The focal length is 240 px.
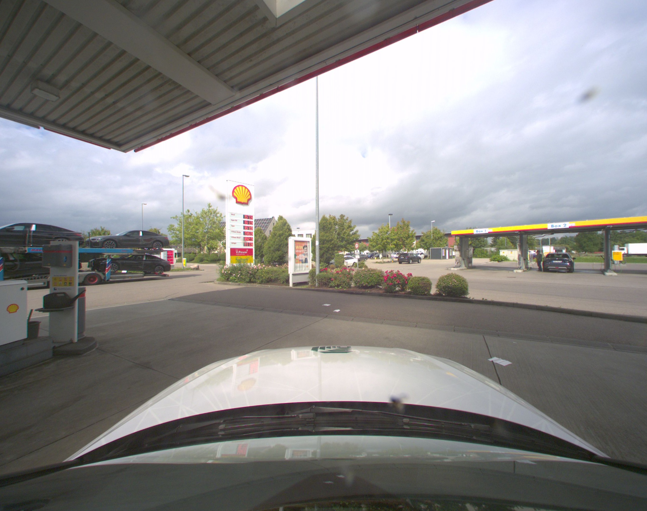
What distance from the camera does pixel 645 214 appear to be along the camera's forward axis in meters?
15.6

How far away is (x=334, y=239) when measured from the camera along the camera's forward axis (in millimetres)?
27167

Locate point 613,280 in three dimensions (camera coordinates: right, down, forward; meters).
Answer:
(16.15, 1.47, 13.67)

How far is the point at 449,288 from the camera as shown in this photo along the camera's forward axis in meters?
8.27

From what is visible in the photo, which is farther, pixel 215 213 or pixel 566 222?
pixel 215 213

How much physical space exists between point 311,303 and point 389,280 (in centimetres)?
334

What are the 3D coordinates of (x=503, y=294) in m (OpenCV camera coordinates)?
(7.34, 1.66, 10.12)

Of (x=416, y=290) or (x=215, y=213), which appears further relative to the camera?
(x=215, y=213)

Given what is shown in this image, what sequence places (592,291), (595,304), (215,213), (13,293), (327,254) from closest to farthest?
1. (13,293)
2. (595,304)
3. (592,291)
4. (327,254)
5. (215,213)

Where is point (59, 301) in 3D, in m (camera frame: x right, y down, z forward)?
(-4.51, 0.79, 4.07)

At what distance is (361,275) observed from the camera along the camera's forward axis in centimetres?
1040

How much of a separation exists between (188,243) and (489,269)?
81955mm

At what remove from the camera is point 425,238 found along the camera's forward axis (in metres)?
51.6

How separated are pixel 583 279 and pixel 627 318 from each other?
1249 cm

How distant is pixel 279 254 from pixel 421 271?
18.1 metres

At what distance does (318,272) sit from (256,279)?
4599 millimetres

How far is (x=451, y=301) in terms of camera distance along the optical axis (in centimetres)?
789

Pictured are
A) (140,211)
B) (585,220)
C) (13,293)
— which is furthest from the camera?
(140,211)

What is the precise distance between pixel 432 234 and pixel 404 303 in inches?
2051

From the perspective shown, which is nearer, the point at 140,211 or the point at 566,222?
the point at 566,222

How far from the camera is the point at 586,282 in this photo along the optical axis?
42.7ft

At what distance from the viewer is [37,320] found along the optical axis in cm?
372

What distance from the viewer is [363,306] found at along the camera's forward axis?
731 cm
